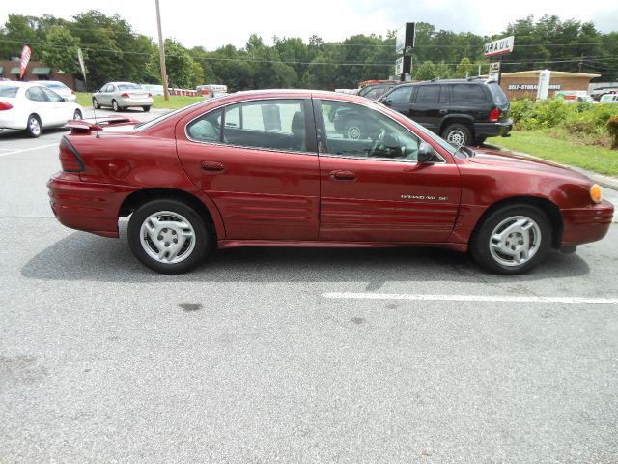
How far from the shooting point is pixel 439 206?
13.3ft

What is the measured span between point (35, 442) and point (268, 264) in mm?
2597

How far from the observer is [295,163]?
3.90 metres

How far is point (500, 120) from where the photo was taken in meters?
11.5

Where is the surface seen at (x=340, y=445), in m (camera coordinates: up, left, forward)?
(-1.01, -0.15, 2.14)

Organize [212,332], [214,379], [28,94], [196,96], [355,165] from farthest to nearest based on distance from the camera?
1. [196,96]
2. [28,94]
3. [355,165]
4. [212,332]
5. [214,379]

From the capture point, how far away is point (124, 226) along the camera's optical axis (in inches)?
215

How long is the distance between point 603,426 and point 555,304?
1559mm

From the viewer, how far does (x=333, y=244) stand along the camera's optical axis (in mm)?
4160

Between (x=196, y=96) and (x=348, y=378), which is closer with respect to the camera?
(x=348, y=378)

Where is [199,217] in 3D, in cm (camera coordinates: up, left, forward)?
(12, 97, 400)

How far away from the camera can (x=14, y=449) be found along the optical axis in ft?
6.71

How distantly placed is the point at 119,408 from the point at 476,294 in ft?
9.48

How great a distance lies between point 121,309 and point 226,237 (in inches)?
43.2

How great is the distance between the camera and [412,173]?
3.98 meters

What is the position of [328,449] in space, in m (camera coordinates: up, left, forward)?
(-1.01, -0.09, 2.11)

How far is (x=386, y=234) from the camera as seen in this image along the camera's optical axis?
13.6 feet

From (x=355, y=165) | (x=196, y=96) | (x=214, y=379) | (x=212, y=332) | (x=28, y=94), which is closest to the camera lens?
(x=214, y=379)

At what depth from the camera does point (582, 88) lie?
75.5m

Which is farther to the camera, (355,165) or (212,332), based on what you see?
(355,165)

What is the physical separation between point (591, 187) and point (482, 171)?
112cm

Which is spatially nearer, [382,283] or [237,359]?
[237,359]

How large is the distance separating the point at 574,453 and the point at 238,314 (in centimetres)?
223
